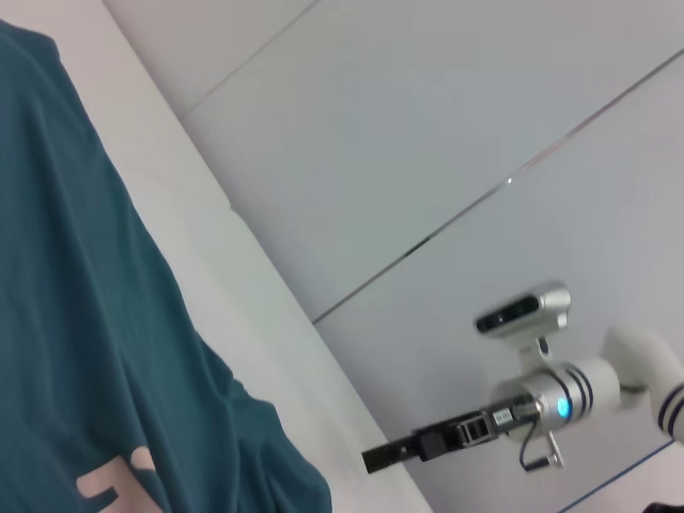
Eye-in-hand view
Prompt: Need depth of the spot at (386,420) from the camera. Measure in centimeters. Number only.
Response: 89.5

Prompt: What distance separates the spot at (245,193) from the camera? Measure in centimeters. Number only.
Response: 97.9

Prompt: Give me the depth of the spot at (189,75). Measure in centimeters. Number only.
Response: 101.9

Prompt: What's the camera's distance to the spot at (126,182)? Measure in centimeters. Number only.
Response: 65.4

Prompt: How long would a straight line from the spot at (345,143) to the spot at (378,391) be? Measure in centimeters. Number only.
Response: 35.7

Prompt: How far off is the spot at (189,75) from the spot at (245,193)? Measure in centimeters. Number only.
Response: 21.3

